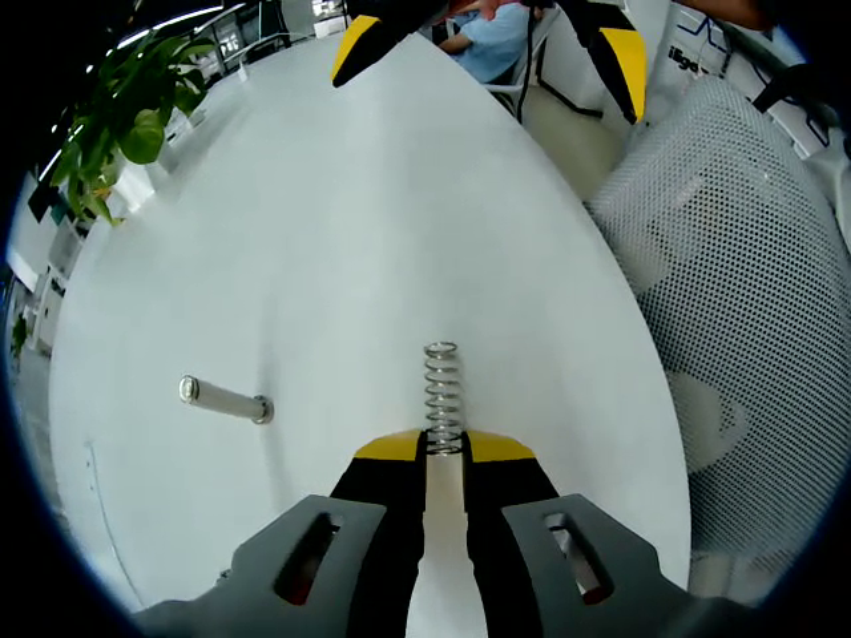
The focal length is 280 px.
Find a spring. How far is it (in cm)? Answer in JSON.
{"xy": [444, 415], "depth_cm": 12.0}
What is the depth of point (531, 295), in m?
0.151
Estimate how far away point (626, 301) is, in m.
0.149
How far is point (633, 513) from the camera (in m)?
0.095
